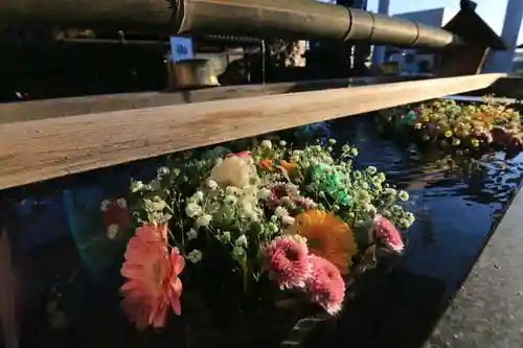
Q: Of the white flower seen at 233,172 and the pink gerbera daisy seen at 151,278, which one is farther from the camera?
A: The white flower is further away.
Q: Of the bundle of flowers seen at 253,227 and pixel 61,162, which one is farther from the camera?
A: The bundle of flowers seen at 253,227 is further away.
Q: Of the orange gerbera daisy seen at 326,237 and pixel 107,124, which one is farther from the camera?
A: The orange gerbera daisy seen at 326,237 is further away.
